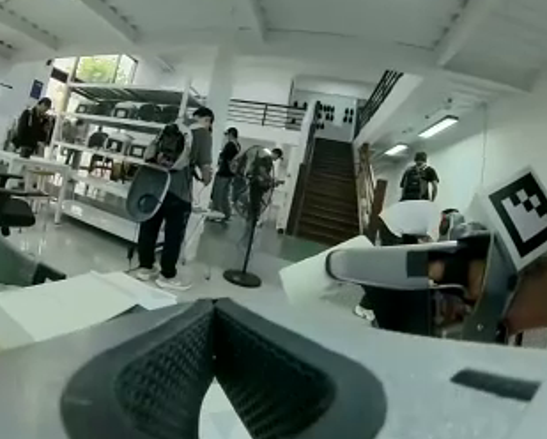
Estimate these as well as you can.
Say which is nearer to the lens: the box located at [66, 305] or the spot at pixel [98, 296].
Should be the box located at [66, 305].
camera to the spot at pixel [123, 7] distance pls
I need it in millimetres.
The depth is 2379 millimetres.
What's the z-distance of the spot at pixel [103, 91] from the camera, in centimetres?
270.9 centimetres or so.
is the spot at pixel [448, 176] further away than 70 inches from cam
yes
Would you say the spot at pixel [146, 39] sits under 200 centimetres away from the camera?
no
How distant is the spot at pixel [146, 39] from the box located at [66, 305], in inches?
My estimate is 160.1 inches.
